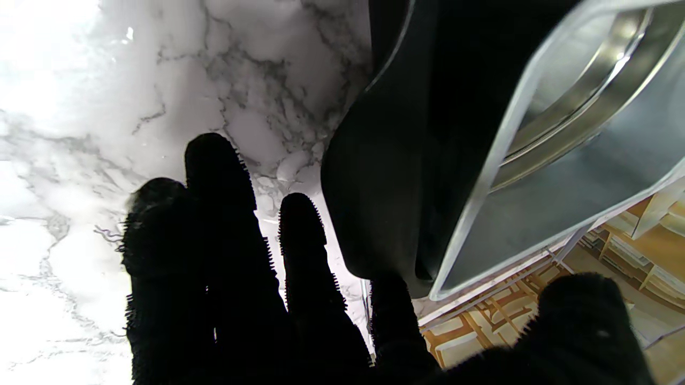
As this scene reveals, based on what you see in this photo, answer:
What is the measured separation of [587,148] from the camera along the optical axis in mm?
236

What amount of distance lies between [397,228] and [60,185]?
0.440 ft

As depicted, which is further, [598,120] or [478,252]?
[598,120]

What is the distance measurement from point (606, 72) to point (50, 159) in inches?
12.95

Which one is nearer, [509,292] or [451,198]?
[451,198]

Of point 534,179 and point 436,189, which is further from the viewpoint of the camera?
point 534,179

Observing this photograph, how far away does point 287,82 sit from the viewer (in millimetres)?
124

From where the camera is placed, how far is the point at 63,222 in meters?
0.125

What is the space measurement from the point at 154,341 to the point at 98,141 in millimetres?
86

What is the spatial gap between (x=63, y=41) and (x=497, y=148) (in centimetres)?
13.7

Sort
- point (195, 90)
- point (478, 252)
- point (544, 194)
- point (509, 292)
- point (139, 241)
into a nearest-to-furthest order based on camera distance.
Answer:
point (139, 241)
point (195, 90)
point (478, 252)
point (544, 194)
point (509, 292)

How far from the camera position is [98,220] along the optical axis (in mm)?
131

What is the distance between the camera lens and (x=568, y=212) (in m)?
0.211

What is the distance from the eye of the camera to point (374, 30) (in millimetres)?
123

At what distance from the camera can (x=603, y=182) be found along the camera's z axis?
225mm

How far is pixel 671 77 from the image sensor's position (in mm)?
197

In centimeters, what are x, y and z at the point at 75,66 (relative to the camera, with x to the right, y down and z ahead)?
(-8.3, -4.1, 9.2)

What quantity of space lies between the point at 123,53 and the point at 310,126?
76mm

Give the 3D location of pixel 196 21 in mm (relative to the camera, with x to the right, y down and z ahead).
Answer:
(-46, -58, 96)

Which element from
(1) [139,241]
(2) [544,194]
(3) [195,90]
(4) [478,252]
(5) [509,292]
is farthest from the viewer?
(5) [509,292]

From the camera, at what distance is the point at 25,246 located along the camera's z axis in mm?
125

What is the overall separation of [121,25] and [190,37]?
19 mm

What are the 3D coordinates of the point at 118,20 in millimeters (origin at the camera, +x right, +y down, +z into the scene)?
(-67, -54, 88)
